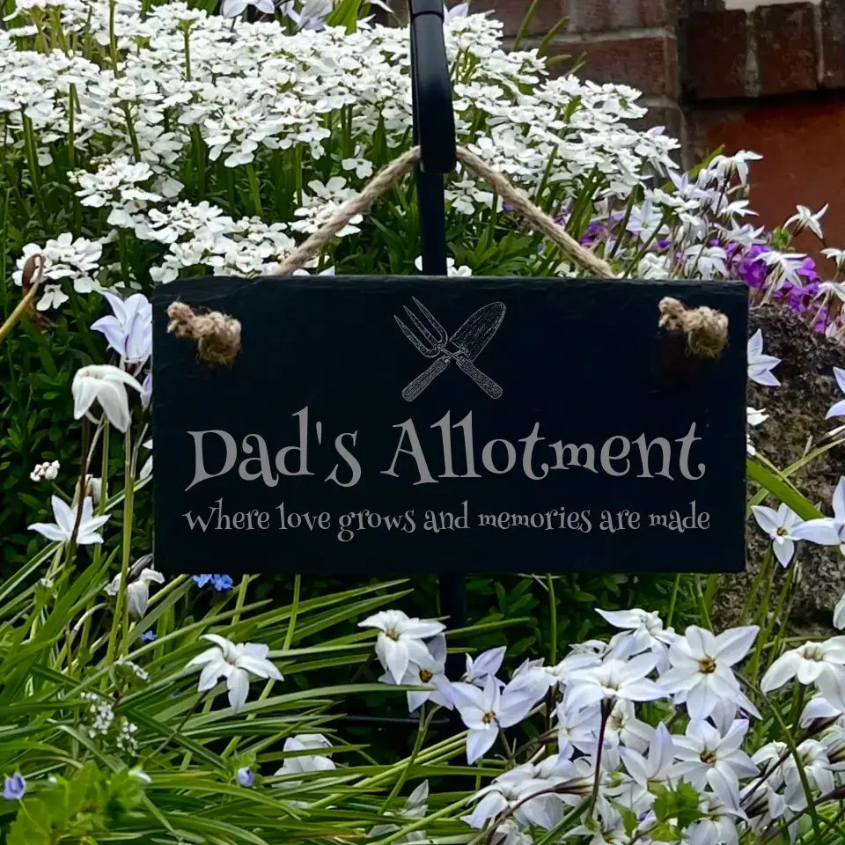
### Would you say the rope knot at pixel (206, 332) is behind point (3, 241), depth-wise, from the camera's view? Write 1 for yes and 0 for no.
0

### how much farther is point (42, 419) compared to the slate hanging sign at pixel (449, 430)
15.8 cm.

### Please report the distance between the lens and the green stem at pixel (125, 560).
63.3 cm.

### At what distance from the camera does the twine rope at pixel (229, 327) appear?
61.4 cm.

